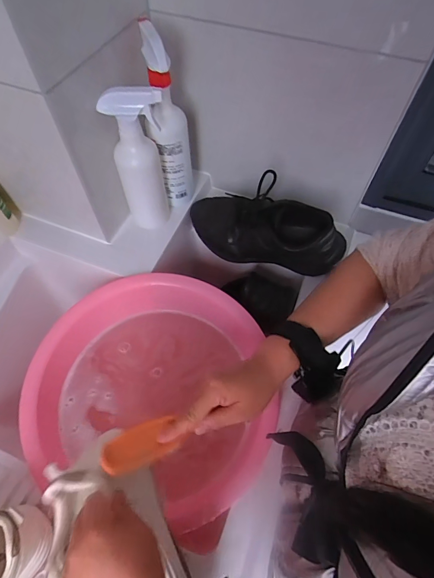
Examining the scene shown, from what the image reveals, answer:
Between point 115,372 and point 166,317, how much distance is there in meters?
0.13

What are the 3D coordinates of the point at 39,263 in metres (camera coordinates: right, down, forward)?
(-0.329, -0.048, 0.629)

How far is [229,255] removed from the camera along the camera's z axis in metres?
0.64

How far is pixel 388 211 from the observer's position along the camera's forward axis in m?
0.70

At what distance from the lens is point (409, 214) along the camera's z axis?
68.4cm

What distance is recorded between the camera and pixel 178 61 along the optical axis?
539 mm

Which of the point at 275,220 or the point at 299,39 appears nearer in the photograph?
the point at 299,39

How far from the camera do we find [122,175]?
52.3cm

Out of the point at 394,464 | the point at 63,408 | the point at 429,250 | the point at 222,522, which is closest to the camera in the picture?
the point at 394,464

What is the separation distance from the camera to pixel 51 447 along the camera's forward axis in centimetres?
46.9

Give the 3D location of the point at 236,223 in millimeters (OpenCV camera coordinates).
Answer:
(34, -116, 599)

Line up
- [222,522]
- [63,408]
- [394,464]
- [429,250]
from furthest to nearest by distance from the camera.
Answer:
[63,408], [222,522], [429,250], [394,464]

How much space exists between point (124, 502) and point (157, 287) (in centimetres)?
32.2

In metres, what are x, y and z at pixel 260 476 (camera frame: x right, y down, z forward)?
(0.057, 0.248, 0.449)

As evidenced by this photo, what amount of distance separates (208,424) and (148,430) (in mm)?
64

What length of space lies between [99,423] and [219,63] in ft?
1.93

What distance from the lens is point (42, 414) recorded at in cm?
48.1

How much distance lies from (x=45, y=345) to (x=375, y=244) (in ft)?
1.58

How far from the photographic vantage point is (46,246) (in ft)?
2.00

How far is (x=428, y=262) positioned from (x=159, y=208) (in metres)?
0.43

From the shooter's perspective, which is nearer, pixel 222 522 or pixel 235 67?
pixel 222 522

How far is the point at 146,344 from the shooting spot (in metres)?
0.58
